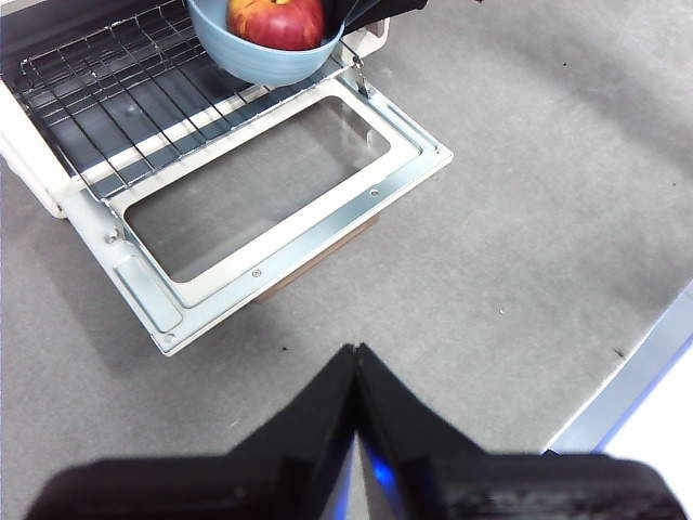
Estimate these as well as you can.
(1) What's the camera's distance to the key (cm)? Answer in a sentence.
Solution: No key in view, so I can't say.
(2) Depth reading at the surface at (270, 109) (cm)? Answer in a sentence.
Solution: Along the camera's viewing axis, the surface at (270, 109) is 47.6 cm out.
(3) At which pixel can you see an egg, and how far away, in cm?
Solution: I'd need a view that shows the egg, and this one doesn't.
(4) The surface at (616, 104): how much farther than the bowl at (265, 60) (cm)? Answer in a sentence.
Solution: Compared with the bowl at (265, 60), the surface at (616, 104) is farther from the lens by 18.4 cm.
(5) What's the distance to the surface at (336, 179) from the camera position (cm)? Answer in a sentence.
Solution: The surface at (336, 179) appears at a camera distance of 47.6 cm.
